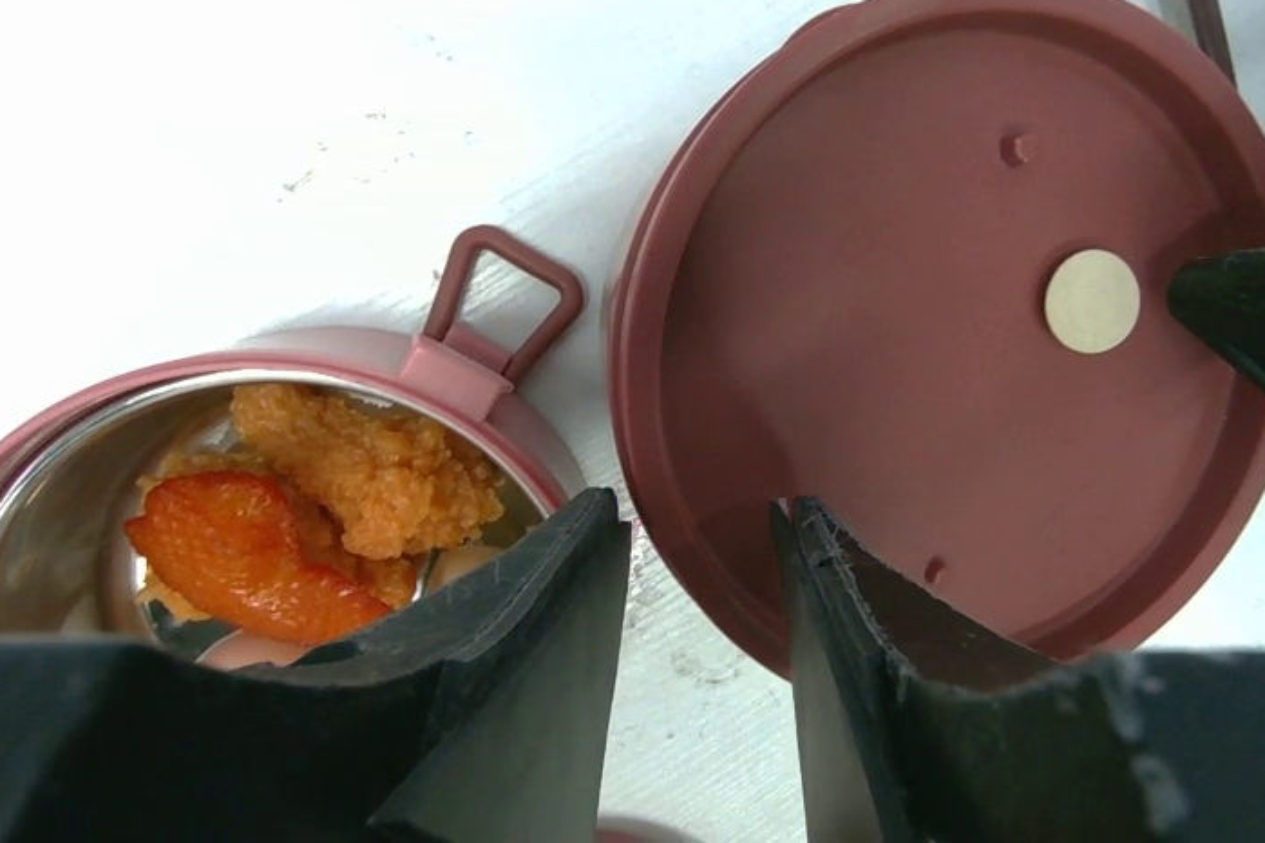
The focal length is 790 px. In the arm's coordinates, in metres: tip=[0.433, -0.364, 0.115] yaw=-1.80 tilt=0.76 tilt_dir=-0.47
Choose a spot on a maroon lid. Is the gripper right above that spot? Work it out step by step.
Maroon lid: pixel (987, 132)
Spot straight below the gripper: (700, 502)
Gap right in the image ~ 0.056 m
Gap up in the image ~ 0.072 m
Image right, in the arm's axes = (cos(yaw), sin(yaw)) = (cos(-1.80), sin(-1.80)) = (-0.227, -0.974)
Image up, in the arm's axes = (-sin(yaw), cos(yaw)) = (0.974, -0.227)
Move = gap right * image right + gap up * image up = 0.056 * (-0.227, -0.974) + 0.072 * (0.974, -0.227) = (0.057, -0.071) m
Target = tip + move = (0.433, -0.364) + (0.057, -0.071) = (0.490, -0.435) m
Length of the move = sqrt(0.057**2 + (-0.071)**2) = 0.091 m
Lined up (within 0.02 m)? 0.091 >= 0.02, so no
